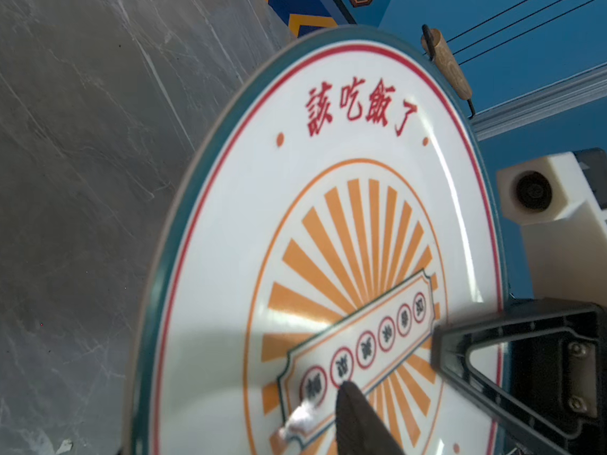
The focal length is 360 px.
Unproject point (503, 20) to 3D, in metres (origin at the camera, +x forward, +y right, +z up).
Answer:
(0.635, 0.338, 0.333)

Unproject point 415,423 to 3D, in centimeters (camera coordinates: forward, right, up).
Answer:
(15.0, 4.2, -7.0)

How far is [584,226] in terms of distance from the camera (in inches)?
7.87

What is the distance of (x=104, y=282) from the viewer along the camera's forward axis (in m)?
0.217

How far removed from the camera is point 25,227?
0.602 ft

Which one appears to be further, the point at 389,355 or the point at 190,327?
the point at 389,355

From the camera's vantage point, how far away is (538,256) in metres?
0.219

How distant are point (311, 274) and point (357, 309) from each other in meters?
0.028

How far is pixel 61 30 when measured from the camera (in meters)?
0.224

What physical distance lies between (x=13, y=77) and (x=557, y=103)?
937 mm

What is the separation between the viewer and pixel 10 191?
7.09 inches

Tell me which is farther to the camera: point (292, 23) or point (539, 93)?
point (539, 93)

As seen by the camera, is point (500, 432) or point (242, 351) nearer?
point (242, 351)

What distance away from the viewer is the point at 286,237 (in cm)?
9.2

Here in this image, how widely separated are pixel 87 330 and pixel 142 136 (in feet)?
0.459

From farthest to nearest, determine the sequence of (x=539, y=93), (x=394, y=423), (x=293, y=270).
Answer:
(x=539, y=93)
(x=394, y=423)
(x=293, y=270)

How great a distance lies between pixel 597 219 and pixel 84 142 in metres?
0.298

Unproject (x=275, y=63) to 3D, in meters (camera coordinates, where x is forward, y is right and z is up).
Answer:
(0.081, -0.007, 0.036)

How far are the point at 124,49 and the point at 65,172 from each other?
12.0cm

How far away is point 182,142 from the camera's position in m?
0.301

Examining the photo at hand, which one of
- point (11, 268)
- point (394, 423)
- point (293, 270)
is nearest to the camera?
point (293, 270)

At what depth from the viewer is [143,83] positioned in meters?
0.278

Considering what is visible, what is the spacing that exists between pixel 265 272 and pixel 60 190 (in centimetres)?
18.7
